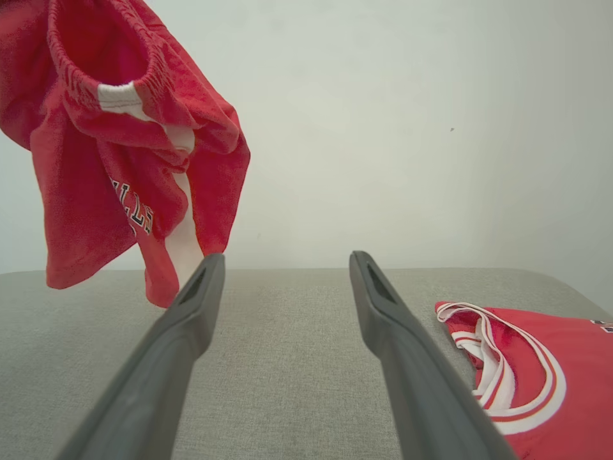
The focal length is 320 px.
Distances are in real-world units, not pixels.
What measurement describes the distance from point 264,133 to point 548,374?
1.858ft

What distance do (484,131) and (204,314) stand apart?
65.4 cm

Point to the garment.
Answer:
(106, 140)

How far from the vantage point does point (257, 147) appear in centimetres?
63.3

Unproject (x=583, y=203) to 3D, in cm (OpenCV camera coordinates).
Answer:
(55.1, -5.3, 61.6)

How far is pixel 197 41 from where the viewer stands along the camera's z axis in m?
0.586

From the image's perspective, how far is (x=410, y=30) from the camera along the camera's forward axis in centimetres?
55.4

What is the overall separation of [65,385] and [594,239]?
36.13 inches

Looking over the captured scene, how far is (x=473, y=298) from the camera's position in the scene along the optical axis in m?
0.405

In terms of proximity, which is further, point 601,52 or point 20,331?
point 601,52

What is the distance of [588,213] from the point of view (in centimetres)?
62.1

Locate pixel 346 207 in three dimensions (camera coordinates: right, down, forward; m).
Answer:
(0.084, -0.048, 0.659)

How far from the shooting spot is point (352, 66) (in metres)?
0.580

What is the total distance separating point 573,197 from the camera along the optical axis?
61.4cm

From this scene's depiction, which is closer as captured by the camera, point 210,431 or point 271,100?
point 210,431

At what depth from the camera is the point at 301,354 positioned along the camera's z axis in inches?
12.18

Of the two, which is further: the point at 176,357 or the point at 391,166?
the point at 391,166

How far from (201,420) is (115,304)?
250 millimetres
